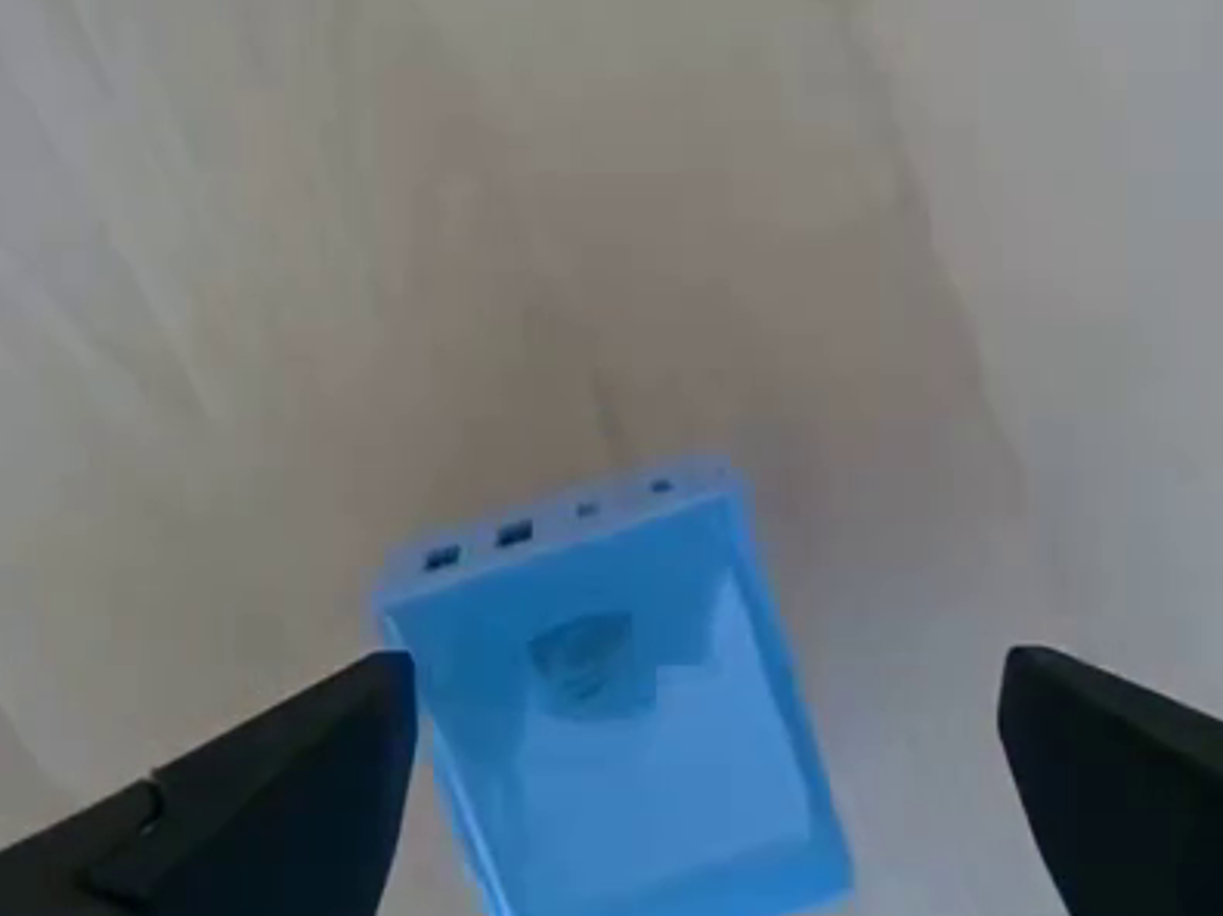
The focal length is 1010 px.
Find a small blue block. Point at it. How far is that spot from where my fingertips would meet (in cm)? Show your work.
Where the fingertips would meet: at (725, 696), depth ≈ 10.9 cm
Small blue block: at (580, 611), depth ≈ 11.3 cm
Forward = object depth - fingertip depth = 11.3 - 10.9 = 0.4 cm
Right of the fingertips ≈ -1.6 cm
Down from the fingertips ≈ -0.9 cm
Total distance = √(forward² + right² + down²) = √(0.4² + (-1.6)² + (-0.9)²) = 1.9 cm
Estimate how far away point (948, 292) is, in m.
0.135
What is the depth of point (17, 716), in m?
0.138
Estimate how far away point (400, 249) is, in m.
0.128
